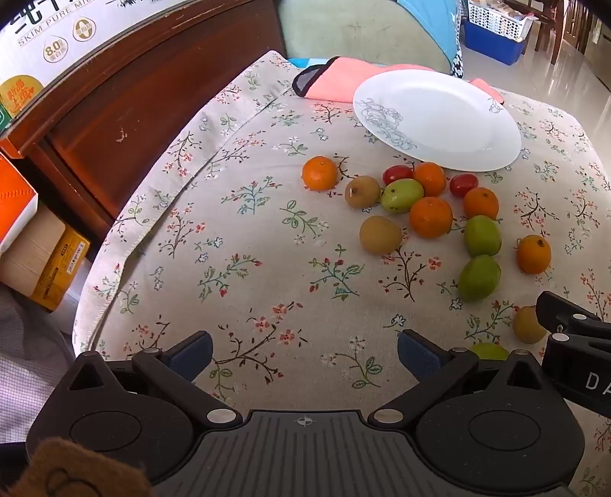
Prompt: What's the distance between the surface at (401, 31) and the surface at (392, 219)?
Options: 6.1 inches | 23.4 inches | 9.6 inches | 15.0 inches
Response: 15.0 inches

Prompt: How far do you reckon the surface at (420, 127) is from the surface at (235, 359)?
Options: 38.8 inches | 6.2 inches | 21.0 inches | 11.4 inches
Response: 11.4 inches

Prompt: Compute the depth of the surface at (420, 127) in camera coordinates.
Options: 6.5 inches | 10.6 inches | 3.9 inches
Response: 10.6 inches

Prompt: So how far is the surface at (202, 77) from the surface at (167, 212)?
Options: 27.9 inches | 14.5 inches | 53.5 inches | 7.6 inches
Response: 7.6 inches

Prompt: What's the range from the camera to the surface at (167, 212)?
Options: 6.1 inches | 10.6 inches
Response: 10.6 inches

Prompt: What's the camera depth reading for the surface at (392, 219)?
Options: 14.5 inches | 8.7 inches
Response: 8.7 inches

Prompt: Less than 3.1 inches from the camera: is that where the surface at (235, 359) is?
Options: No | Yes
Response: No

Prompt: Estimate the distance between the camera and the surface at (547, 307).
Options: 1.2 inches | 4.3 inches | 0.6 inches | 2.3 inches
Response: 4.3 inches

